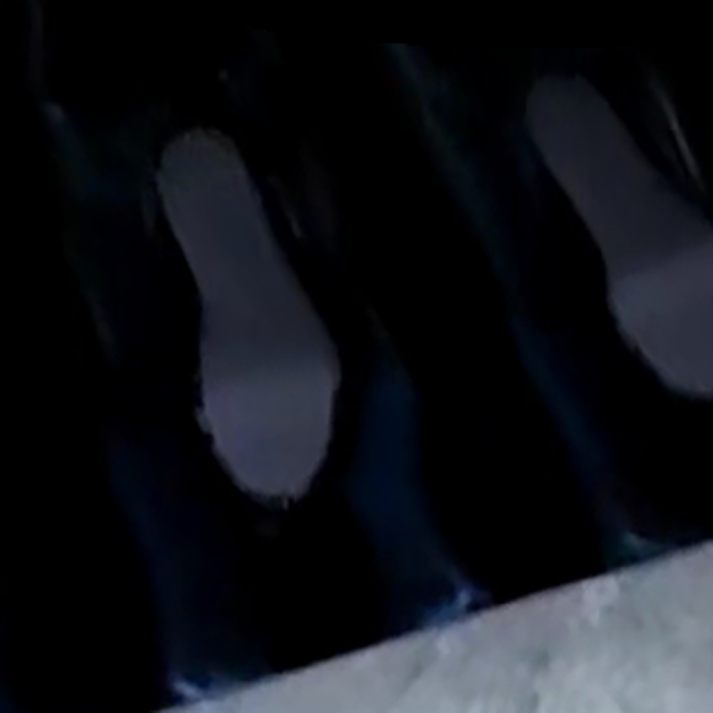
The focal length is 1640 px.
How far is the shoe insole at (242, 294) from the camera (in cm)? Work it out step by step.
Endpoints: (218, 131), (284, 502)
Real span ≈ 17.3 cm
Span in pixels = √((284 - 218)² + (502 - 131)²) = 377 px
Depth = focal length · real span / span in pixels = 1640 · 17.3 / 377 = 75.3 cm
